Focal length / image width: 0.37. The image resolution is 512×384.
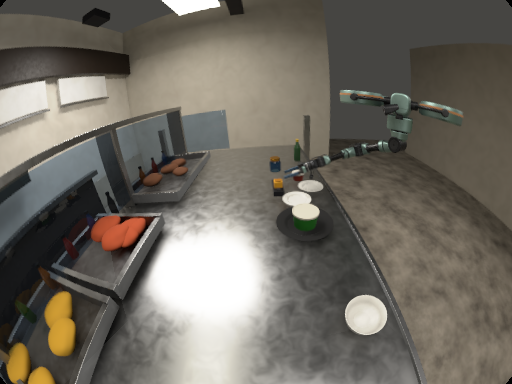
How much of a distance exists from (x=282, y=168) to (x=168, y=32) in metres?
4.39

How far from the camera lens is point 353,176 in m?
3.40

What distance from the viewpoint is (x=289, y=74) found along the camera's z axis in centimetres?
354.7

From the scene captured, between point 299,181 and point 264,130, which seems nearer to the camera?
point 299,181

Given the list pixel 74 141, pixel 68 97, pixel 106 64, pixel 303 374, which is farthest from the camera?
pixel 106 64

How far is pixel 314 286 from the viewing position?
0.59 m

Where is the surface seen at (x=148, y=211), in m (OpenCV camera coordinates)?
(-0.703, 0.127, 1.103)

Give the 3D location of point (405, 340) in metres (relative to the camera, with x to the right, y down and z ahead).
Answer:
(0.452, 0.449, 0.318)

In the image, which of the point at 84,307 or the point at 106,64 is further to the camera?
the point at 106,64

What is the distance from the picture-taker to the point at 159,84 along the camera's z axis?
359.9 centimetres

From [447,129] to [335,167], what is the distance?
3.36m

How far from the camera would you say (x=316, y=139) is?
4.25 meters

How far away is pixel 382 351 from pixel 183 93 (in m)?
4.82

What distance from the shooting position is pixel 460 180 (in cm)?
258.9

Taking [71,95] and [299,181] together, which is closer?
[299,181]

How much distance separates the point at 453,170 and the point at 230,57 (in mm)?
5887

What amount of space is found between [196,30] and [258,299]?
4.84m

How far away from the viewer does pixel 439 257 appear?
4.535ft

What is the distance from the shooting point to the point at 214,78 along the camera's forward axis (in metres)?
3.60

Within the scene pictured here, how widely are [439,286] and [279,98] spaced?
426.9 cm

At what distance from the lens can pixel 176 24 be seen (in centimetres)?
288.6

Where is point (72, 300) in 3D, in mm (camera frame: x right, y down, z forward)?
(-781, 462, 438)

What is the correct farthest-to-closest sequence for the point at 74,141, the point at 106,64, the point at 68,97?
the point at 106,64 → the point at 68,97 → the point at 74,141
